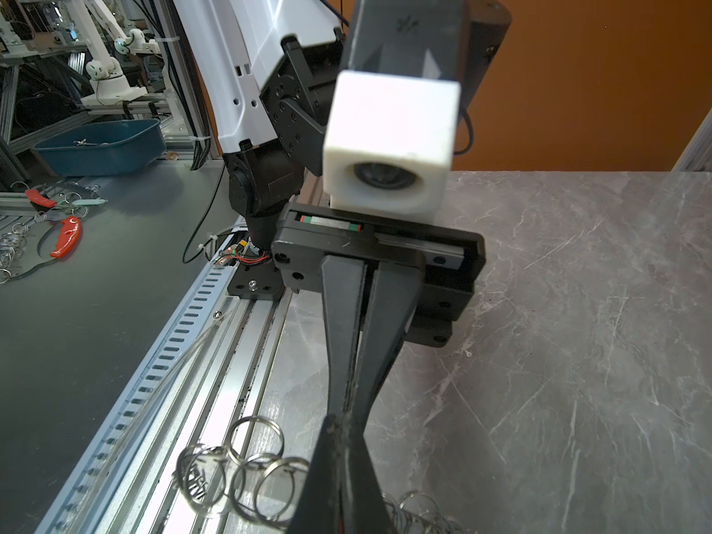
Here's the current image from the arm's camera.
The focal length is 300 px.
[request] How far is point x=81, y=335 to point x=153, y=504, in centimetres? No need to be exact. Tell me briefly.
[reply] Around 21 cm.
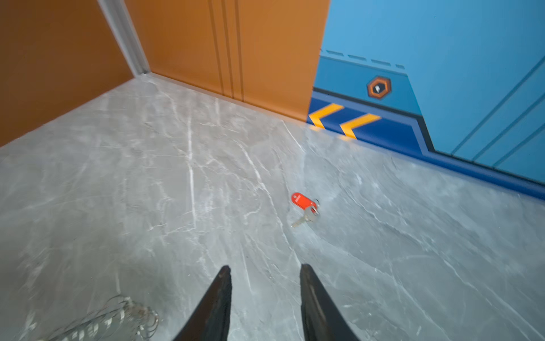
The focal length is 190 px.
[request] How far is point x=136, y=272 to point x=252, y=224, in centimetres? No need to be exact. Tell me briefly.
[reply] Around 18 cm.
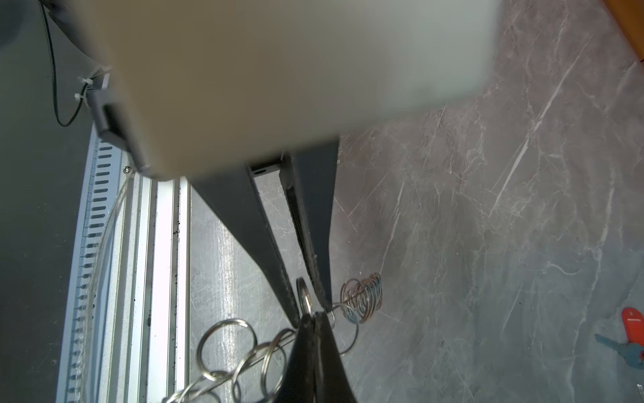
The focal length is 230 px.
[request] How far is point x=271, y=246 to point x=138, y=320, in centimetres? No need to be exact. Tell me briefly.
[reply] Around 27 cm.
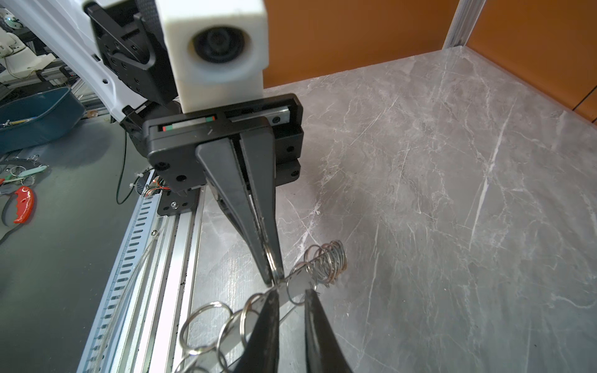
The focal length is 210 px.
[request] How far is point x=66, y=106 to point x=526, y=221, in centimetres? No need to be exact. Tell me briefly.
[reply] Around 100 cm.
